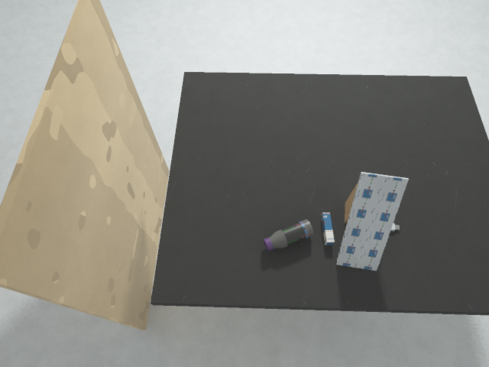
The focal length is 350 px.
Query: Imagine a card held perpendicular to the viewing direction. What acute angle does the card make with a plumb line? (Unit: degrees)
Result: 63
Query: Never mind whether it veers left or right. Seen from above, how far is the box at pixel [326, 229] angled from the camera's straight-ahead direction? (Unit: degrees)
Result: 1
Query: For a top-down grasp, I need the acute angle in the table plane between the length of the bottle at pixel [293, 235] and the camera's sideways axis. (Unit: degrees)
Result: 22
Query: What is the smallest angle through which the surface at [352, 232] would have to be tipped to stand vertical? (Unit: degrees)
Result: 35
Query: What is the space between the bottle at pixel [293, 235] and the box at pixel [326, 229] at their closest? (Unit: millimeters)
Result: 30
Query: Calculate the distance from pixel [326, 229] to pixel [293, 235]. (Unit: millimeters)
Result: 91
